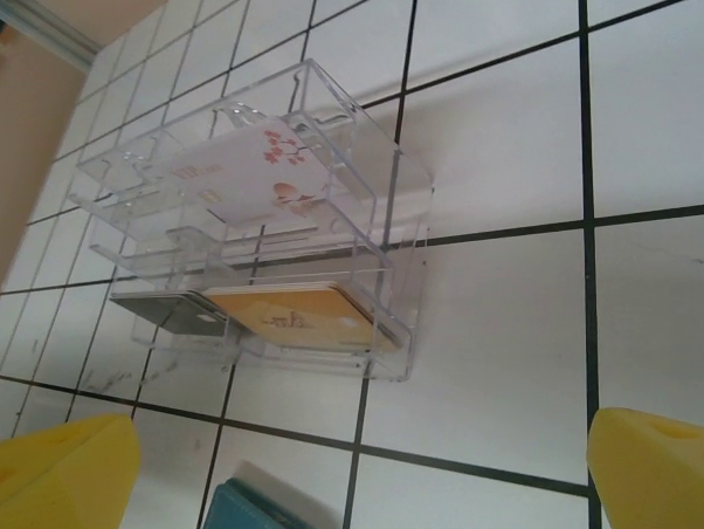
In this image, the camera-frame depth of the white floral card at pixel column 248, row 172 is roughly 197 mm.
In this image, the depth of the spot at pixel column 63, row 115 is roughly 716 mm.
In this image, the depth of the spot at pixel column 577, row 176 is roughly 195 mm.
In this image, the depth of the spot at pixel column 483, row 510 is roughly 172 mm.
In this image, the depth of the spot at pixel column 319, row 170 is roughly 182 mm.
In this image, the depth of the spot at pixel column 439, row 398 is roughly 198 mm.
